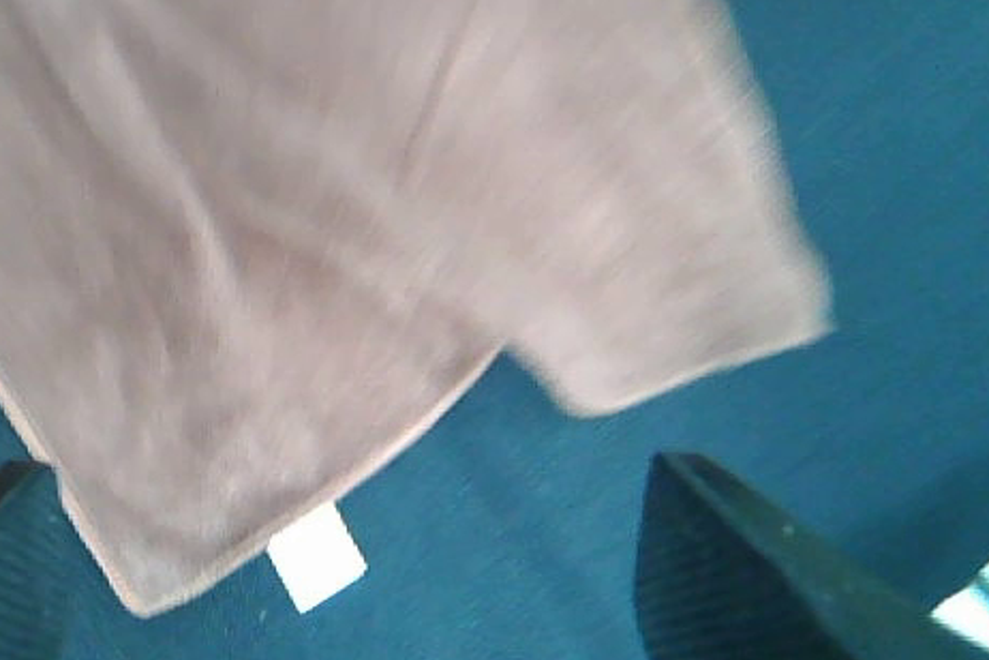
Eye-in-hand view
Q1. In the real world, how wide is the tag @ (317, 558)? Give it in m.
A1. around 0.032 metres

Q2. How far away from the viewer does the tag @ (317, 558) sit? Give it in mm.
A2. around 408 millimetres

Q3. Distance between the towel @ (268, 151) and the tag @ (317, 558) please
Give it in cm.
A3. around 15.9 centimetres

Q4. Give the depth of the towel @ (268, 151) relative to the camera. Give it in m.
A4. around 0.417 metres

